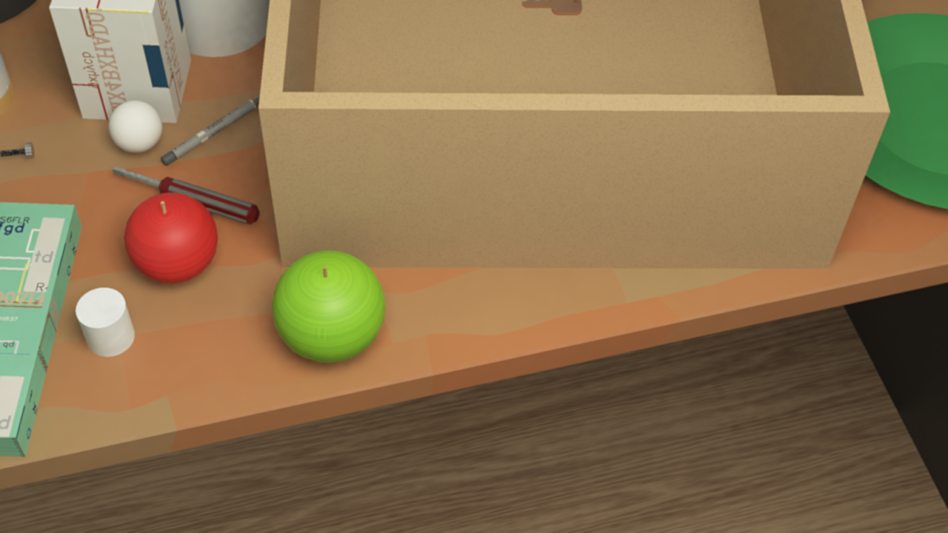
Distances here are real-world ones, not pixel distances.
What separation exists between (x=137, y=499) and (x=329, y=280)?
3.413 feet

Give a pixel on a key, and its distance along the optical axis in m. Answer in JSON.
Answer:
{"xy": [557, 6], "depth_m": 1.162}

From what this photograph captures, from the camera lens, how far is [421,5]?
1164mm

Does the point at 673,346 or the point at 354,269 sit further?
the point at 673,346

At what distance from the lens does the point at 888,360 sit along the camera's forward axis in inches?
76.66

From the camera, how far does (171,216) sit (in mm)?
954

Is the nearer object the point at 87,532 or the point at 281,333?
the point at 281,333

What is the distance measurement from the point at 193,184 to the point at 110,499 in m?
0.931

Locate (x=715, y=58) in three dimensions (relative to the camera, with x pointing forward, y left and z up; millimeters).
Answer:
(1135, -199, 171)

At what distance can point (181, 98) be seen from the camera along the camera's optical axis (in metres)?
1.097

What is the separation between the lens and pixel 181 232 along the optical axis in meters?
0.952

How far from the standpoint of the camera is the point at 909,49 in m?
1.140

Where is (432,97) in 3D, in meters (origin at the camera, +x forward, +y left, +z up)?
(0.876, 0.027, 0.107)

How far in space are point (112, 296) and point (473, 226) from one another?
0.829ft

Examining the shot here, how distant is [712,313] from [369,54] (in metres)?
0.357

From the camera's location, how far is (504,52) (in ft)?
3.720

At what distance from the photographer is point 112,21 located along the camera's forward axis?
99.6 centimetres

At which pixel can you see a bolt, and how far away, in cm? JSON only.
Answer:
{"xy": [21, 151], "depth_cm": 105.3}

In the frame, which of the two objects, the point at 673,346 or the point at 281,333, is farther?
the point at 673,346
